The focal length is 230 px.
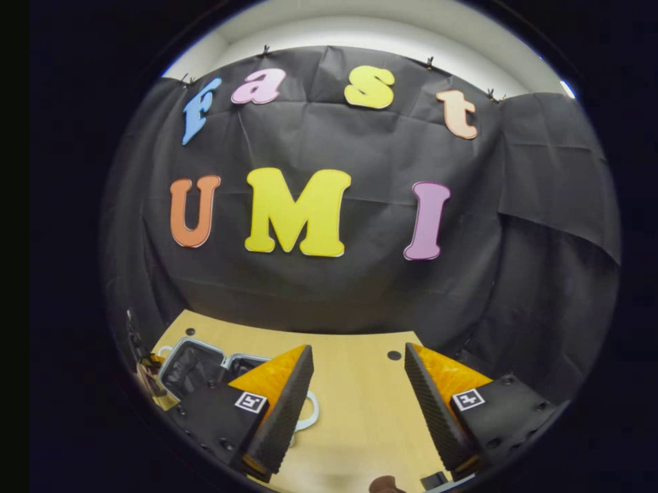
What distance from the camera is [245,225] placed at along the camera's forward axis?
30.06 inches

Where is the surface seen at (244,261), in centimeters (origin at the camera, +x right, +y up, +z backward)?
(-31.1, -5.7, -78.3)

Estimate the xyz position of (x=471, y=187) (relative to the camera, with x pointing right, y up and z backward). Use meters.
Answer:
(0.555, 0.283, -0.743)

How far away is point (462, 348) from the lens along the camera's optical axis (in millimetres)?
930

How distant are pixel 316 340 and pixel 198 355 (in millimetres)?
458

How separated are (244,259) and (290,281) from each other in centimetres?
19.5

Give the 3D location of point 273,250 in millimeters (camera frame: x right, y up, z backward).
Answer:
(-194, -11, -766)

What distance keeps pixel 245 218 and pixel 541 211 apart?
1161 millimetres

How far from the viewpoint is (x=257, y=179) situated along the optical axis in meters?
0.72

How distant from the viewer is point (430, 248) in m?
0.74

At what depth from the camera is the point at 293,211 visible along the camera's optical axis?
0.73 m

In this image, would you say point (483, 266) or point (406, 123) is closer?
point (406, 123)

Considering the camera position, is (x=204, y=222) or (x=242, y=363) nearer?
(x=242, y=363)

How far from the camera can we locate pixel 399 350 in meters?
0.74

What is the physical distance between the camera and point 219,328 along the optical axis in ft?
2.63

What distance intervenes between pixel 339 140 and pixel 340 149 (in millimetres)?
42

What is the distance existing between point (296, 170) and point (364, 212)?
0.28m

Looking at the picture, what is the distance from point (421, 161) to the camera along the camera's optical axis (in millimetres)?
701

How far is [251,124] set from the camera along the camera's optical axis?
694 millimetres

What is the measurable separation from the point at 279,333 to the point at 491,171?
3.940 feet

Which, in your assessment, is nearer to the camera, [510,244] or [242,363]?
[242,363]
